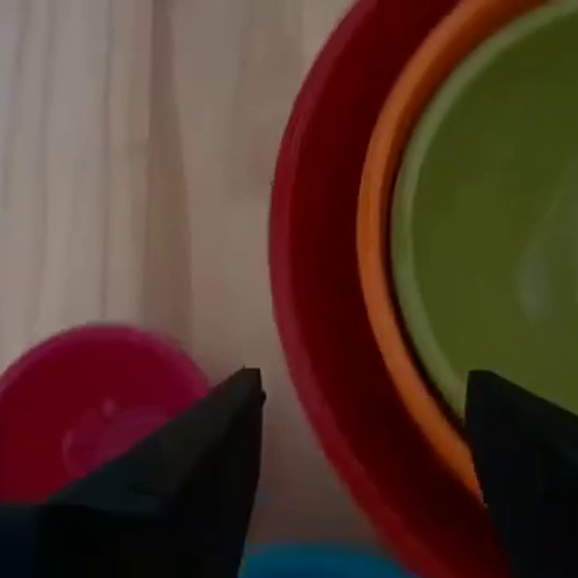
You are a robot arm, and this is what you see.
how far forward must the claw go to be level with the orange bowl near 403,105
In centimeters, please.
9.3 cm
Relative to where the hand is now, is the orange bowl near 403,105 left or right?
Right
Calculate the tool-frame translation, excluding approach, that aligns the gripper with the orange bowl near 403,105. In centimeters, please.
1.4 cm right, then 5.6 cm up
